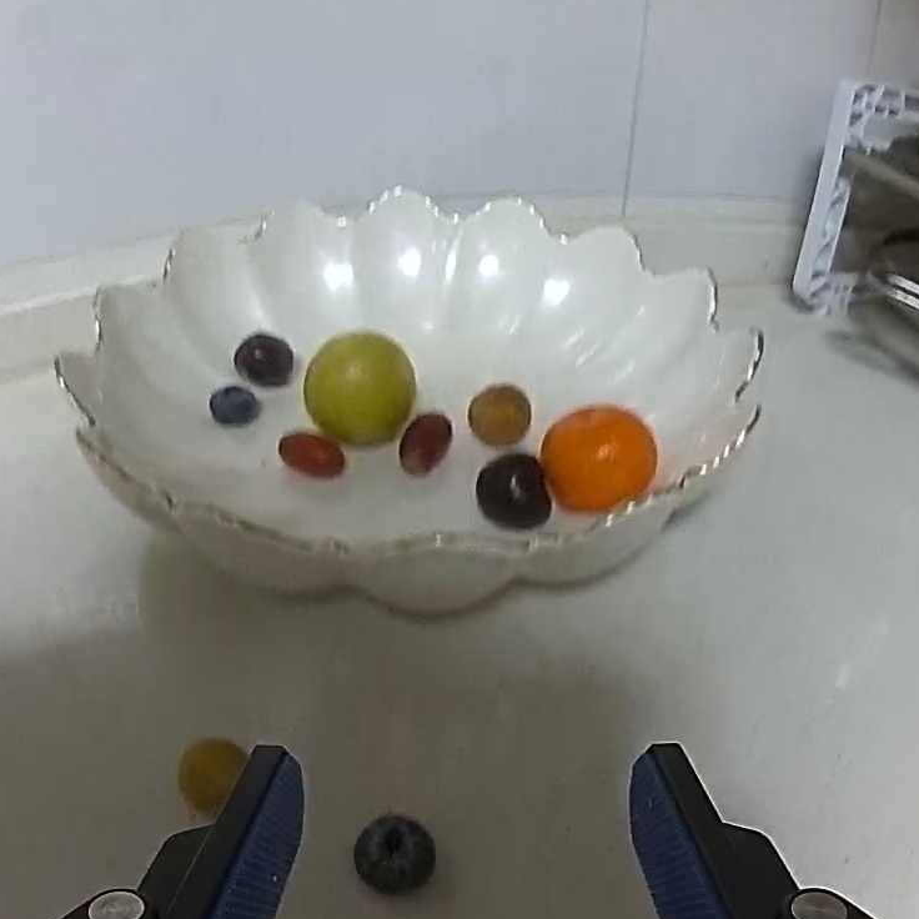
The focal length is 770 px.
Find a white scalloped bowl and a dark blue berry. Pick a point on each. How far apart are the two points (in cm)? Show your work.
White scalloped bowl: at (487, 295), depth ≈ 39.4 cm
Dark blue berry: at (396, 853), depth ≈ 19.4 cm
Difference across the image ≈ 21.9 cm
Depth difference = 39.4 − 19.4 = 20.0 cm
Straight-line distance = √(difference across the image² + depth difference²) = √(21.9² + 20.0²) = 29.7 cm
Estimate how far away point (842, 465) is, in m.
0.35
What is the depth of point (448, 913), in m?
0.20
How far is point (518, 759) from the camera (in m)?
0.23
